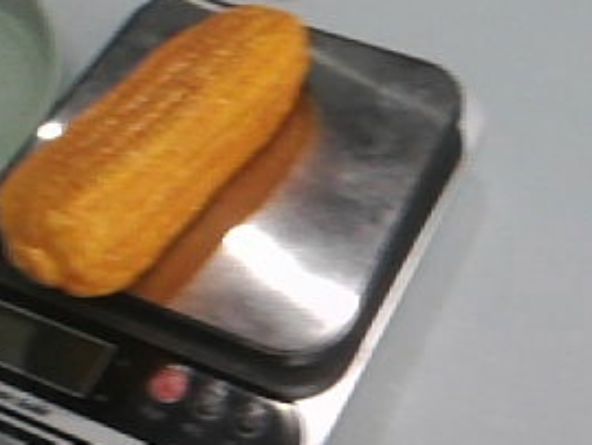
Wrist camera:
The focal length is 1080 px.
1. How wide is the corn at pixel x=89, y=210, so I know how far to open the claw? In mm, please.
45 mm
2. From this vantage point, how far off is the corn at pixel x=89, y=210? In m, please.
0.318 m
